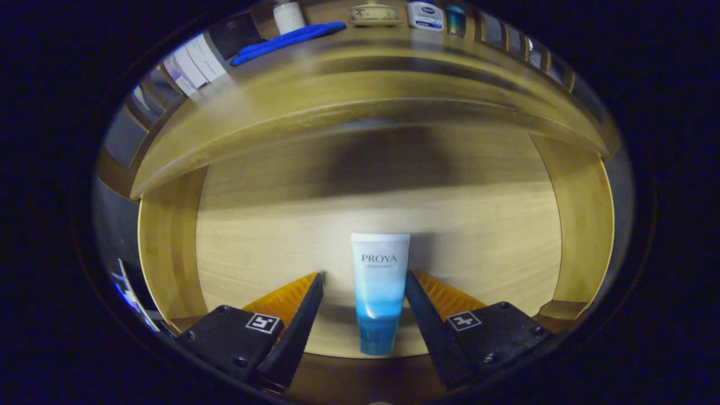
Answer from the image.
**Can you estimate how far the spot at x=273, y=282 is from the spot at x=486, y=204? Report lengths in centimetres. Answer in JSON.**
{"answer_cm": 22.7}

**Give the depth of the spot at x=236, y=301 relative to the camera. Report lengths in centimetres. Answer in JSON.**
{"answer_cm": 14.4}

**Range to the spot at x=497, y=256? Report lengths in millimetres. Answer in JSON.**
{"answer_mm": 135}

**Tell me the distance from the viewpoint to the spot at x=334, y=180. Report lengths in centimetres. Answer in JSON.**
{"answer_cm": 16.1}

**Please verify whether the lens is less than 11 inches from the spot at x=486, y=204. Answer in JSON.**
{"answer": true}

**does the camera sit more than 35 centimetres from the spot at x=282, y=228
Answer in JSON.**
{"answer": false}

